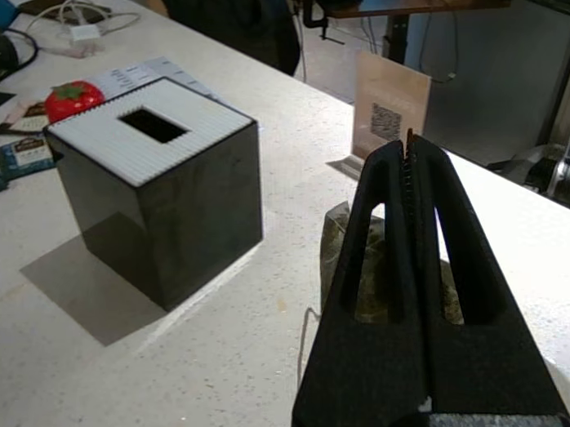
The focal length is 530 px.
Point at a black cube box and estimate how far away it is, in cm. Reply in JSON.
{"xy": [155, 153], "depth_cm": 44.9}
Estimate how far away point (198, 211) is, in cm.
48.2
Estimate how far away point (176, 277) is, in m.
0.495
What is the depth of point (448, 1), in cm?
135.7
